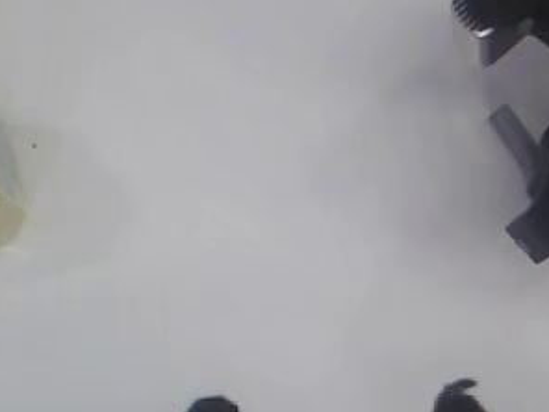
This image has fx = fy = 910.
(1) what depth is the surface at (431, 297) at
(A) 44.6 cm
(B) 96.1 cm
(C) 20.7 cm
Solution: (A) 44.6 cm
(2) what depth is the surface at (316, 396) at
(A) 43.2 cm
(B) 14.6 cm
(C) 74.4 cm
(D) 25.1 cm
Solution: (A) 43.2 cm
(3) what depth is the surface at (84, 47) at
(A) 43.3 cm
(B) 27.4 cm
Solution: (A) 43.3 cm
(4) what depth is the surface at (80, 19) at
(A) 43.4 cm
(B) 62.3 cm
Solution: (A) 43.4 cm
(5) what depth is the surface at (191, 271) at
(A) 78.6 cm
(B) 42.9 cm
Solution: (B) 42.9 cm
(6) what depth is the surface at (262, 154) at
(A) 24.5 cm
(B) 44.0 cm
Solution: (B) 44.0 cm
